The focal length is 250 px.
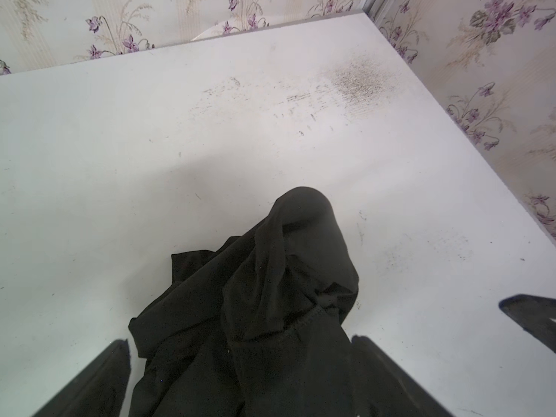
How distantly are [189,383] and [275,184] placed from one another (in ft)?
0.789

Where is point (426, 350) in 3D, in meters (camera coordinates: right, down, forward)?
(0.173, 0.159, 0.329)

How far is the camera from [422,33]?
0.580 metres

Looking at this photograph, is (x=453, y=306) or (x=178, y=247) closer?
(x=178, y=247)

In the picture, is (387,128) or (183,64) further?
(387,128)

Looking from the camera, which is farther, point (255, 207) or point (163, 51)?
point (163, 51)

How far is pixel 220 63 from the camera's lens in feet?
1.330

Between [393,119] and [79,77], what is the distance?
500mm

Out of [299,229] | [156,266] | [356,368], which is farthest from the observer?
[156,266]

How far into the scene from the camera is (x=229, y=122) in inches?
14.45

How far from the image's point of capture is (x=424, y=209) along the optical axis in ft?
1.352

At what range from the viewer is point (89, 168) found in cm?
28.1

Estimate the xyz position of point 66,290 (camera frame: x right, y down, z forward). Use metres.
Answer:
(-0.218, 0.080, 0.231)

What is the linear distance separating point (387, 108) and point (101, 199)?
47.3 centimetres

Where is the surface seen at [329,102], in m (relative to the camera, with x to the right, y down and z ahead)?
(0.084, -0.167, 0.441)

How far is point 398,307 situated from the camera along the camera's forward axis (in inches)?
13.36

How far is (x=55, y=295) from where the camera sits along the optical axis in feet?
0.744

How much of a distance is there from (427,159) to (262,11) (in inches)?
15.29

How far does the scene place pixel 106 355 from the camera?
0.246 ft

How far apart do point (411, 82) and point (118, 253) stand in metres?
0.570

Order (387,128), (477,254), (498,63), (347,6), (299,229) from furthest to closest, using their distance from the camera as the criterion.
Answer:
1. (347,6)
2. (498,63)
3. (387,128)
4. (477,254)
5. (299,229)

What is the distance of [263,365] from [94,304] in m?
0.205

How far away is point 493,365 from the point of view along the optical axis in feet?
1.145
